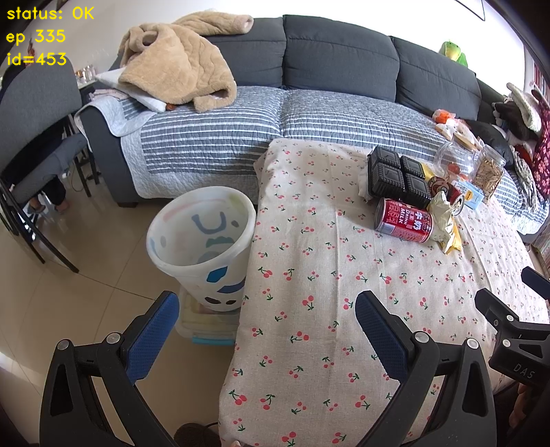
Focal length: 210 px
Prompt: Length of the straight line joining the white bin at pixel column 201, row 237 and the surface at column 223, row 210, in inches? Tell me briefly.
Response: Best guess: 3.6 in.

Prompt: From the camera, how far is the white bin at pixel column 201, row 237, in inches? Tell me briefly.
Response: The depth is 17.8 in.

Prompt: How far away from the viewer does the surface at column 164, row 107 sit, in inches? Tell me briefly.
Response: It's roughly 22.1 in from the lens.

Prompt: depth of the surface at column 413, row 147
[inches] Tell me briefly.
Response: Depth: 18.5 in.

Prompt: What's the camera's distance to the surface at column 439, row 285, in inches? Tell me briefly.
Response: I'd say 8.8 in.

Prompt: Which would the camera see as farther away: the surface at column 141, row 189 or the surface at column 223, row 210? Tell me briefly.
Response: The farther one is the surface at column 141, row 189.

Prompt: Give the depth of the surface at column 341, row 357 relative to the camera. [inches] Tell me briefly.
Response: About 7.0 in from the camera.

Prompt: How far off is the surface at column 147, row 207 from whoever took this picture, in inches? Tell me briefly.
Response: Its depth is about 32.2 in.

